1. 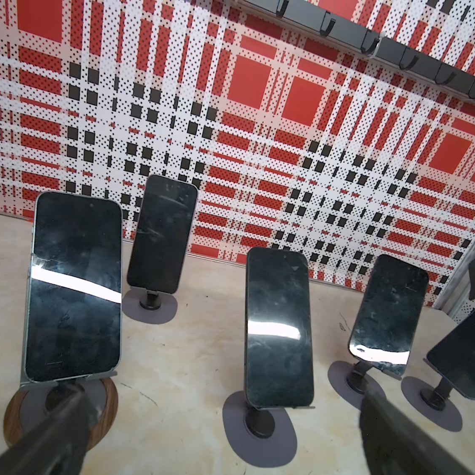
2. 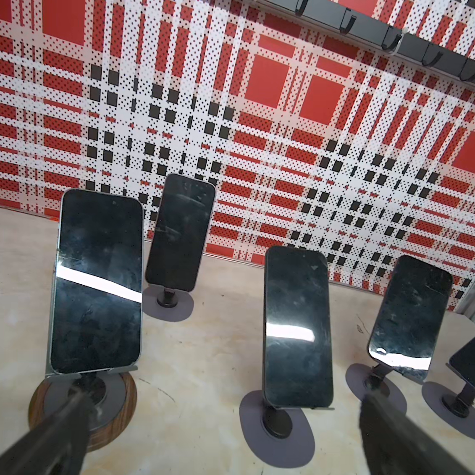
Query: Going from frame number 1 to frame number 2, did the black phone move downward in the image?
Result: No
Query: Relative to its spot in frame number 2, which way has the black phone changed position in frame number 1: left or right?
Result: Right
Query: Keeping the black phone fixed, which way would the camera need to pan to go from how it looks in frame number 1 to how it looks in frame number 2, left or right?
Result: Right
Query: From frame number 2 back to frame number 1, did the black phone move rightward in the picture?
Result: Yes
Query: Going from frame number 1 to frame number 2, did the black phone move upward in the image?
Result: Yes
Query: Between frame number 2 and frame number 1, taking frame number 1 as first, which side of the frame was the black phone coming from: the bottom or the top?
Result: The bottom
